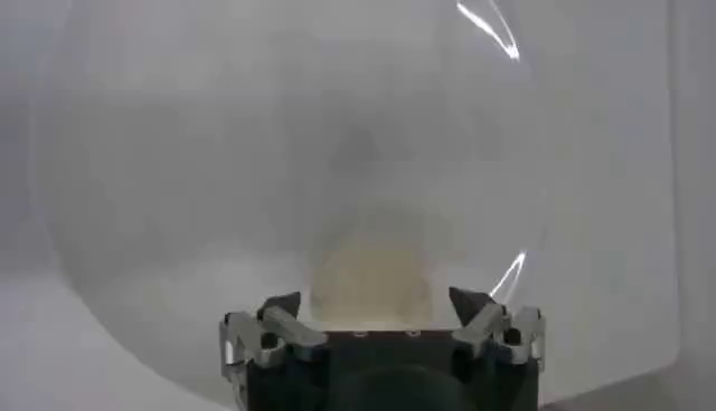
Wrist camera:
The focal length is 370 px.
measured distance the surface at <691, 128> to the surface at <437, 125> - 0.26 m
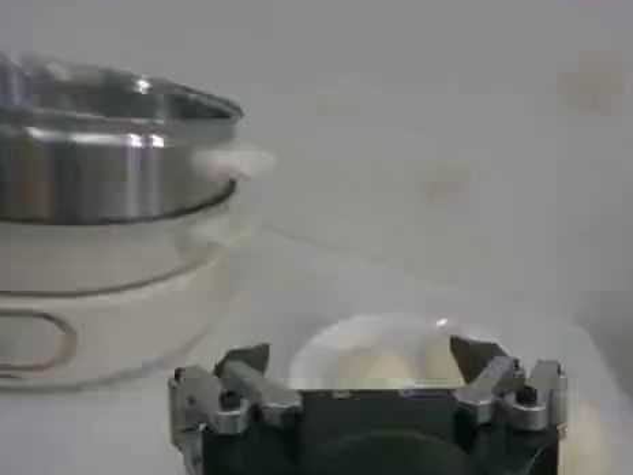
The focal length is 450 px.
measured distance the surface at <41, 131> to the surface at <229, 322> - 0.28 m
